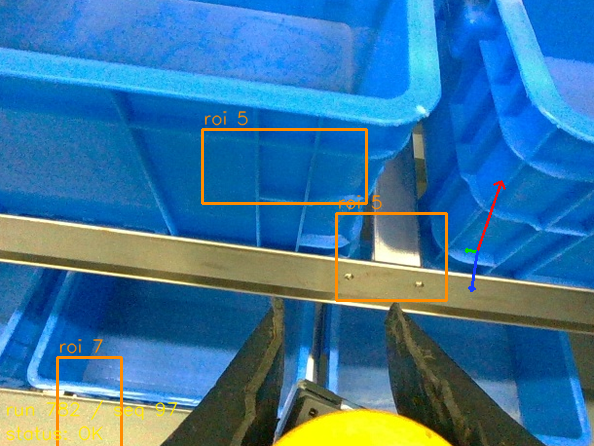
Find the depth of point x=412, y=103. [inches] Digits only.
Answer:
7
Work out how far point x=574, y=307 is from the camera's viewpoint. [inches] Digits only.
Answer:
12
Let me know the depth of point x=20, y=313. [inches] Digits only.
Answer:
24
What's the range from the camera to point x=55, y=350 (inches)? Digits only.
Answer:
24
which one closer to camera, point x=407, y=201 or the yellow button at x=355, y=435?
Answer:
yellow button at x=355, y=435
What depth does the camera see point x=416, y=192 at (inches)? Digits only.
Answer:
13
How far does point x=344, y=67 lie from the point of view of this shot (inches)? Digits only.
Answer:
17
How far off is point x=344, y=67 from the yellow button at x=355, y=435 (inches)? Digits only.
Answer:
16
